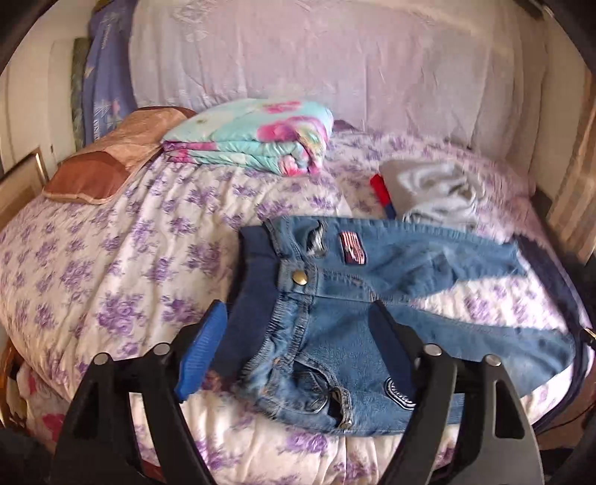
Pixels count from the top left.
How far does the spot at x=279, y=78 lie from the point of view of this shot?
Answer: About 702 millimeters.
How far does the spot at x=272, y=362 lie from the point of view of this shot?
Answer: About 191 millimeters.
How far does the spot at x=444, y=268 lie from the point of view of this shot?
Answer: About 324 millimeters.
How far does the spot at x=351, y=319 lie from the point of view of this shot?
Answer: About 238 millimeters.
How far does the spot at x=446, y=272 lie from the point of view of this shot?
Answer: About 318 millimeters.
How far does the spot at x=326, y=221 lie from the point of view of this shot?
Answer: About 366 millimeters.
